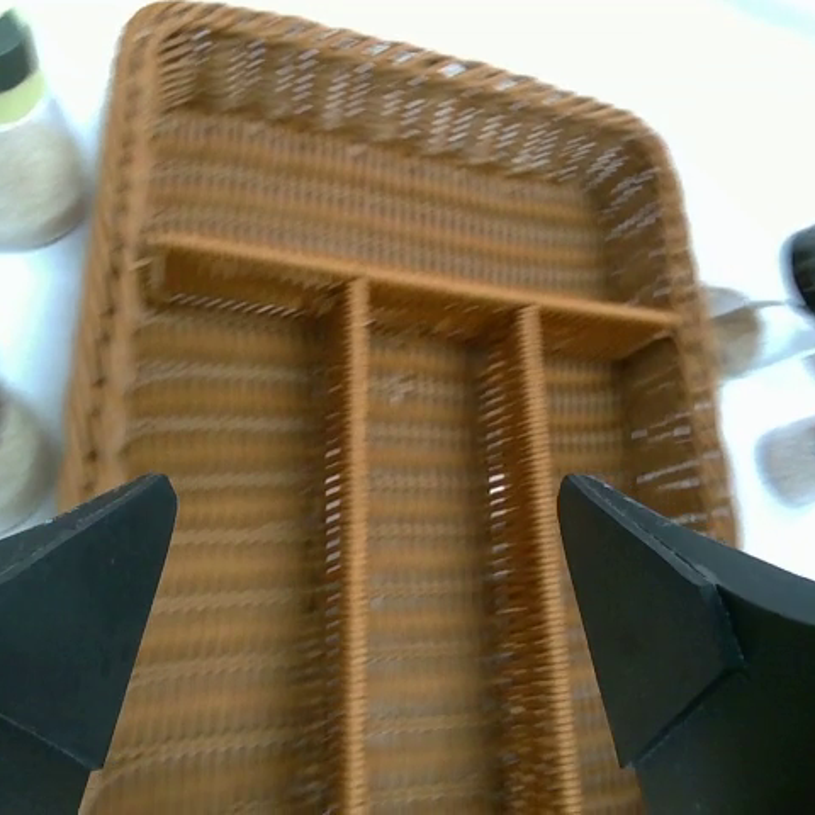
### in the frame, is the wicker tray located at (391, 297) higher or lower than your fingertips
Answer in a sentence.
The wicker tray located at (391, 297) is higher in the frame.

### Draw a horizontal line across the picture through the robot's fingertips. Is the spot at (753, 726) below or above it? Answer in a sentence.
In the picture, the spot at (753, 726) is below the robot's fingertips.

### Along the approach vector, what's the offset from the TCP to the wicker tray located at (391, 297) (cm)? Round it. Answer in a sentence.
The forward distance from the fingertips along the approach axis to the wicker tray located at (391, 297) is 15 centimeters.

